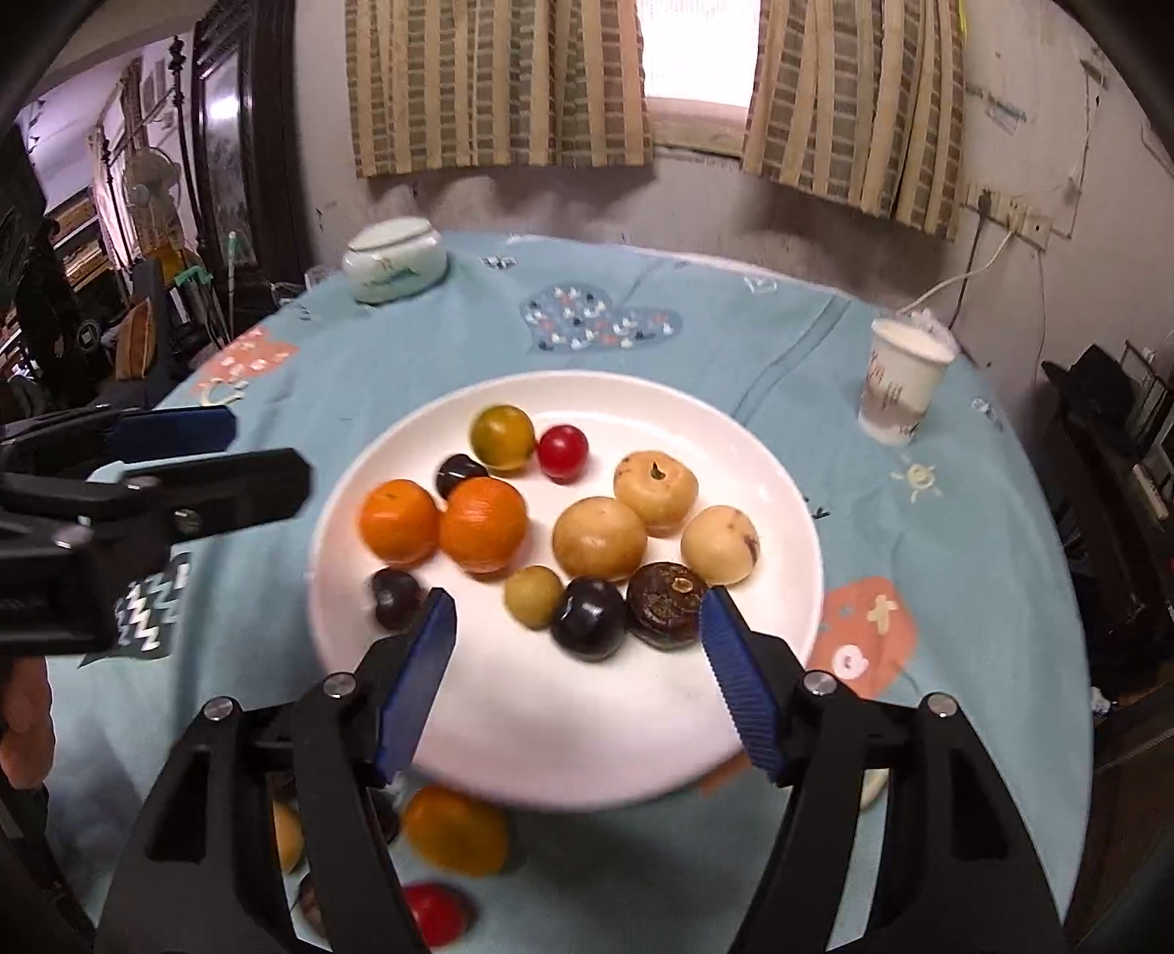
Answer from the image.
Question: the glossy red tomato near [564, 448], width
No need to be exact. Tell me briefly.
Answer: Around 29 mm, I'd say.

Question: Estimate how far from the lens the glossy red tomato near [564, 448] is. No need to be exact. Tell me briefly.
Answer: The depth is 254 mm.

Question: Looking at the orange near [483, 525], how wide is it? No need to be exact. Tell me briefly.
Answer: About 40 mm across.

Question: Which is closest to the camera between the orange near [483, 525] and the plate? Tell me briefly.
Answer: The plate.

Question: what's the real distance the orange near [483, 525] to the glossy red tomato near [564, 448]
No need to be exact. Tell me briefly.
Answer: The distance is about 75 mm.

